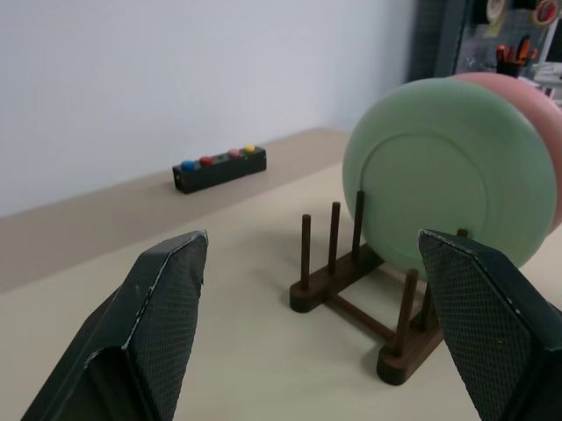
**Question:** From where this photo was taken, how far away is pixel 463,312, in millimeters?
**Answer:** Around 79 mm.

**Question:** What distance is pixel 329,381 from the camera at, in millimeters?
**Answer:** Around 258 mm.

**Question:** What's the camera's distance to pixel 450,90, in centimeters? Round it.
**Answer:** Around 25 cm.

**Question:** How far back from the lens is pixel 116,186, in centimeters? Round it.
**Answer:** Around 60 cm.

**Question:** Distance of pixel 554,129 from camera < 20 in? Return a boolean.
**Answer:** True

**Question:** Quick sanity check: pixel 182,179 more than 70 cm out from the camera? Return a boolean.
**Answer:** False

